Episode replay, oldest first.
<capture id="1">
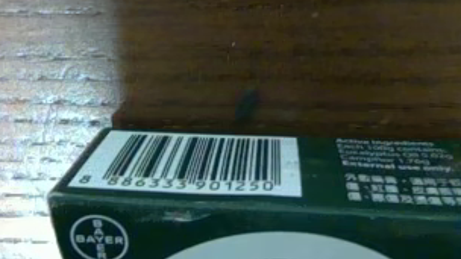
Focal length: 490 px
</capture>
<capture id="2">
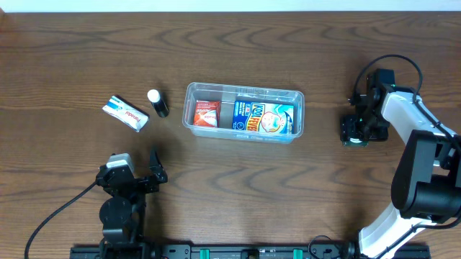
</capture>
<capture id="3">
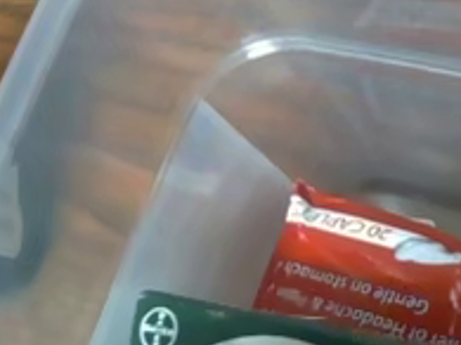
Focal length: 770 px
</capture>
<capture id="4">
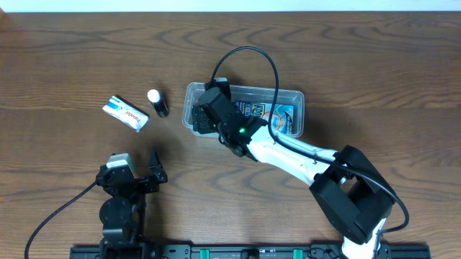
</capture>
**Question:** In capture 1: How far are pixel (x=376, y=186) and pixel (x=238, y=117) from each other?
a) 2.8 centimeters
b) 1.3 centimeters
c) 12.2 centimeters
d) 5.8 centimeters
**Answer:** a

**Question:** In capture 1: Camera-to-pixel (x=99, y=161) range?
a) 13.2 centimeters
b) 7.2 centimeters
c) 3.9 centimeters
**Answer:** b

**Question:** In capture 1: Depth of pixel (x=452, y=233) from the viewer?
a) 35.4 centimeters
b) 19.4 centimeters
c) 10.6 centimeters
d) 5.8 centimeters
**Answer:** d

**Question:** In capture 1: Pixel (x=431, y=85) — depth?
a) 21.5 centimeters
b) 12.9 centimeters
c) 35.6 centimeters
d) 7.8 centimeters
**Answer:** d

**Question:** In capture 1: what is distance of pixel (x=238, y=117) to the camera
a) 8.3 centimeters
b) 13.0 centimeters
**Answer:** a

